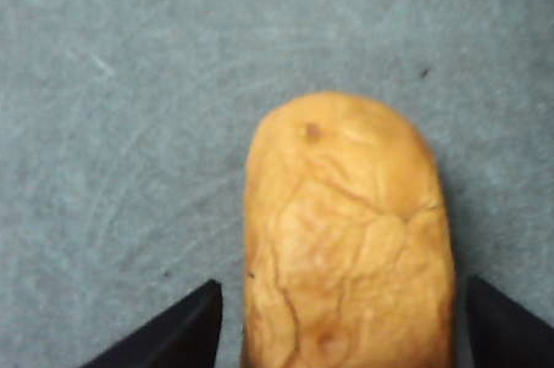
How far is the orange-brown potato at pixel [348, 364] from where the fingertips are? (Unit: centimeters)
Approximately 1.9 centimeters.

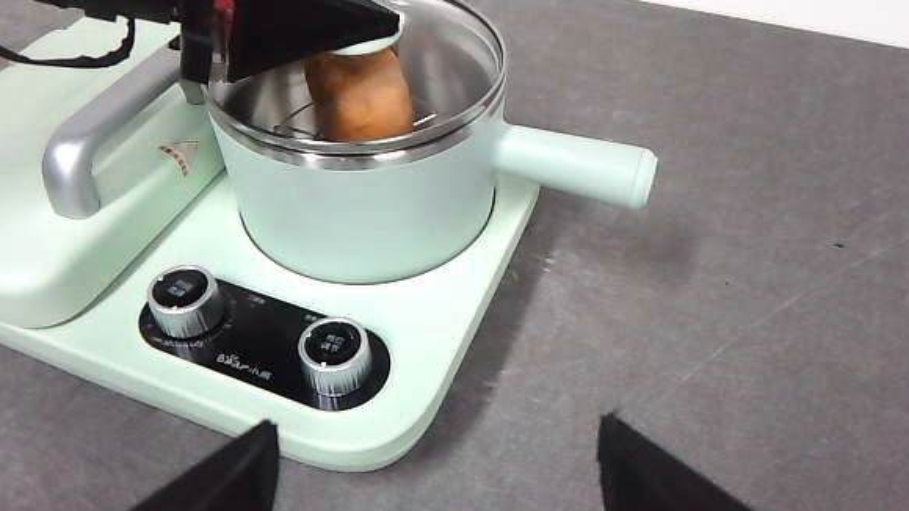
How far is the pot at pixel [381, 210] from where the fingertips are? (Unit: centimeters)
Approximately 23.0 centimeters.

